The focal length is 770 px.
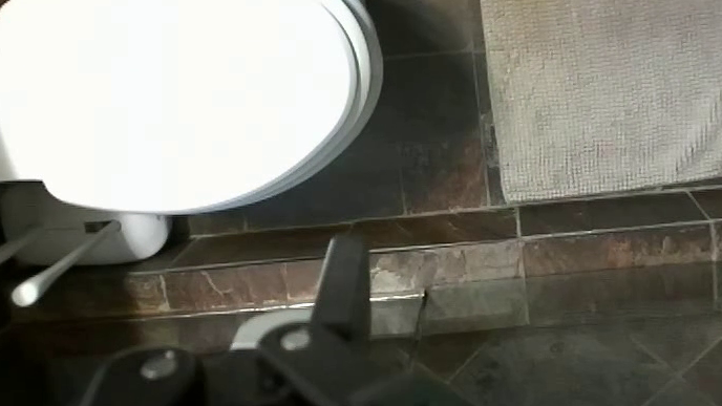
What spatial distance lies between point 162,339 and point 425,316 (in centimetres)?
45.5

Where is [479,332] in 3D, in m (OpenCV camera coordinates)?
(0.204, 0.221, 1.317)

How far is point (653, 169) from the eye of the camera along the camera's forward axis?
4.268 feet

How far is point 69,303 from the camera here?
1384 millimetres

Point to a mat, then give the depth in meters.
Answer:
(671, 49), 1.222 meters

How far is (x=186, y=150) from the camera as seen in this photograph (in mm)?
1015

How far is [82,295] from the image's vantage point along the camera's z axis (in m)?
1.38

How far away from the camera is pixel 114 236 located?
4.485 ft

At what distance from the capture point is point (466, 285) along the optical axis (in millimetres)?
1256

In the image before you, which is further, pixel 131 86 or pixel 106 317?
pixel 106 317

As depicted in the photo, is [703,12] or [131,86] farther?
[703,12]

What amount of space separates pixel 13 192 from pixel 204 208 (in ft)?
1.61

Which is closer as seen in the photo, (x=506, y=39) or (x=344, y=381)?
(x=344, y=381)

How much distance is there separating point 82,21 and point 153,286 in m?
0.52

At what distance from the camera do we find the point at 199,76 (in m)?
0.98

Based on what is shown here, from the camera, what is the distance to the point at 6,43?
1009 millimetres

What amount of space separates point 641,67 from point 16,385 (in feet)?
3.84

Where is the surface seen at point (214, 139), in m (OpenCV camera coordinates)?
(-0.185, -0.082, 1.002)
